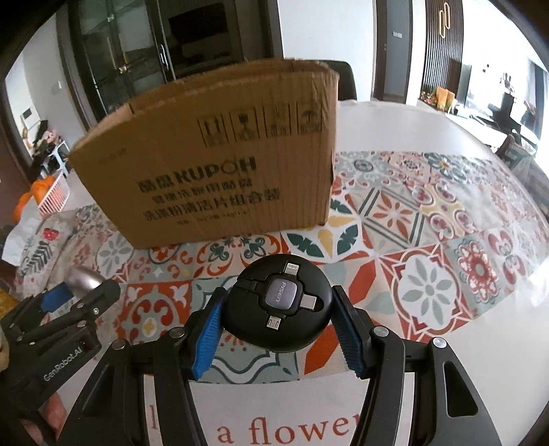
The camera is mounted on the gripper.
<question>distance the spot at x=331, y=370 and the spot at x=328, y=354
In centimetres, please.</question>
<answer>About 1.3cm.</answer>
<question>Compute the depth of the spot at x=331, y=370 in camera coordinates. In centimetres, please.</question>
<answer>I'd say 13.5cm.</answer>
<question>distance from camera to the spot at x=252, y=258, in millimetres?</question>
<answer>The depth is 205mm.</answer>
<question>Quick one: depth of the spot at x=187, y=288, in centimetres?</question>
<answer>That's 19.0cm.</answer>
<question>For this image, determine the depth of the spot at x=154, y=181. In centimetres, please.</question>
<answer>14.8cm from the camera.</answer>
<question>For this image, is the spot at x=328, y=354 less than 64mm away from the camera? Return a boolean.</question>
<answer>False</answer>
